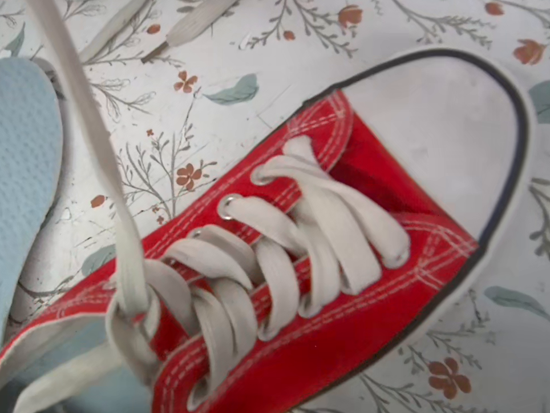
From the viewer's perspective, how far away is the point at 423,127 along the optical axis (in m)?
0.194

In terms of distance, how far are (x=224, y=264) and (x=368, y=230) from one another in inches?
1.93

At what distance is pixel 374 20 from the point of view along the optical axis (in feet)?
0.683

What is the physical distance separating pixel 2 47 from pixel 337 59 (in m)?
0.199

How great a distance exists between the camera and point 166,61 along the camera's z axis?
205 millimetres

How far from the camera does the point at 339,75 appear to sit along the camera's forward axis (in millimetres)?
201

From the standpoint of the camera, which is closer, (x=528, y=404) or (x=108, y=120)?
(x=528, y=404)

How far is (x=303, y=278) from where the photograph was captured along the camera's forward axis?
0.426 ft

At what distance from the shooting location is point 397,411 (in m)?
0.166

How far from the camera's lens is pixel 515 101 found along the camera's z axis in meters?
0.197

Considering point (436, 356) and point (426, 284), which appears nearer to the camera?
point (426, 284)

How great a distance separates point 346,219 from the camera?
0.133 m

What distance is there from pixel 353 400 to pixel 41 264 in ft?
0.520

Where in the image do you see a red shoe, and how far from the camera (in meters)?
(324,251), 0.132 meters

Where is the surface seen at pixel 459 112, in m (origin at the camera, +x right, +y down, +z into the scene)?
(0.078, -0.039, 0.196)

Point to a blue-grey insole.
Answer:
(110, 393)

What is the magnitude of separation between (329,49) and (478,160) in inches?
3.22

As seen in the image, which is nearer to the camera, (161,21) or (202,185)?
(202,185)

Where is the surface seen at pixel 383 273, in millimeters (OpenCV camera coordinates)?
(34, 21, 138)
